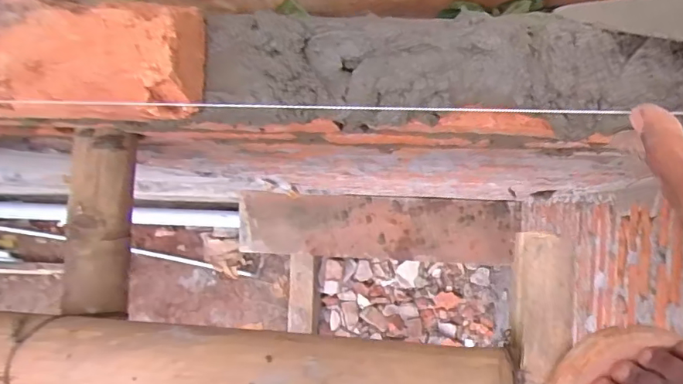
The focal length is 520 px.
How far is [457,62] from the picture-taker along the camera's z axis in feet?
1.135

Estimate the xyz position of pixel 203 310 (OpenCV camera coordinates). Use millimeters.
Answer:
(-719, 632, 2799)

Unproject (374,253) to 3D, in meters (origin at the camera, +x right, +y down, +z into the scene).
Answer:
(0.162, 0.295, 2.439)

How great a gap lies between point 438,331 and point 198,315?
50.06 inches

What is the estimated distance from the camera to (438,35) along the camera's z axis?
34.3 centimetres

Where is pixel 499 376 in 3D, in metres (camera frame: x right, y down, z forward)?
(0.124, 0.146, 0.391)

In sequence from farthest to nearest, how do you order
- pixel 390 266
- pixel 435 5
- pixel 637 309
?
pixel 435 5, pixel 390 266, pixel 637 309

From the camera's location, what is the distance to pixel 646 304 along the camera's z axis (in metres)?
0.787

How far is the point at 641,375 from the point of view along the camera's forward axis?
0.338m

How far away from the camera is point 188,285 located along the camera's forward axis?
2.833 meters

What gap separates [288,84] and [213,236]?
2.510m

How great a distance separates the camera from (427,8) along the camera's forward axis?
106.33 inches

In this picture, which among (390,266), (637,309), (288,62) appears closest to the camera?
(288,62)

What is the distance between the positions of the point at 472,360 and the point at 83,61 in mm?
358

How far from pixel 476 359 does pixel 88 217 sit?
0.386 m

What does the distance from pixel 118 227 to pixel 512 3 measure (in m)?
2.614

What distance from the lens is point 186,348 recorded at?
432mm

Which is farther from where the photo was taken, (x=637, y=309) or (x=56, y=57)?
(x=637, y=309)

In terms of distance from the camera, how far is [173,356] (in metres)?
0.432

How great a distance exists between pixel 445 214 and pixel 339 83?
1981 mm

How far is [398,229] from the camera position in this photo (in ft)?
7.622
